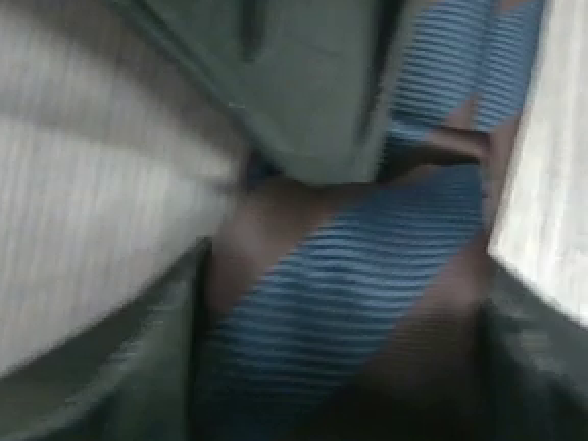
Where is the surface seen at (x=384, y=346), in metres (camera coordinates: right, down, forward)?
(0.013, 0.018, 0.115)

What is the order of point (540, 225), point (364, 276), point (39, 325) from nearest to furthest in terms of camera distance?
point (364, 276) < point (39, 325) < point (540, 225)

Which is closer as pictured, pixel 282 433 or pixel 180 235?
pixel 282 433

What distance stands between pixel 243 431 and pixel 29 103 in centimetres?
7.4

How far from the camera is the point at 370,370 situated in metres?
0.12

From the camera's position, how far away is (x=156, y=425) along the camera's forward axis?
0.10 m

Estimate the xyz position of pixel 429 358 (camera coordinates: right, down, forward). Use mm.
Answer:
(19, 19, 114)

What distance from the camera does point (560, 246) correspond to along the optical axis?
17.0 centimetres

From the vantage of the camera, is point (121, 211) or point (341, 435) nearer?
point (341, 435)

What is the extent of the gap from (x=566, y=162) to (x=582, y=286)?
0.03 m

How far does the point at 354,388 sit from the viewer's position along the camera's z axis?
115 mm

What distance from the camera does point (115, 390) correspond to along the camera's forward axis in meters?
0.08

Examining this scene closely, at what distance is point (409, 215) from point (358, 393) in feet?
0.09

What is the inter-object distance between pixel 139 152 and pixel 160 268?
0.073 ft

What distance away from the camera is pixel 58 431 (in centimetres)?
6.8

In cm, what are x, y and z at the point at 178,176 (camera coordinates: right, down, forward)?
(-2.2, -0.9, 15.5)

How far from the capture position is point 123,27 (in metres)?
0.15

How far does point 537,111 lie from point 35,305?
10.9 centimetres

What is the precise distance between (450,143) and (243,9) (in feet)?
0.13

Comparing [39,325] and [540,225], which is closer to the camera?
[39,325]

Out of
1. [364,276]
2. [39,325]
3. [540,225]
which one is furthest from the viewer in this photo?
[540,225]

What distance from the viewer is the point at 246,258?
0.12 metres

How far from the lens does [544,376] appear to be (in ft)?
0.28
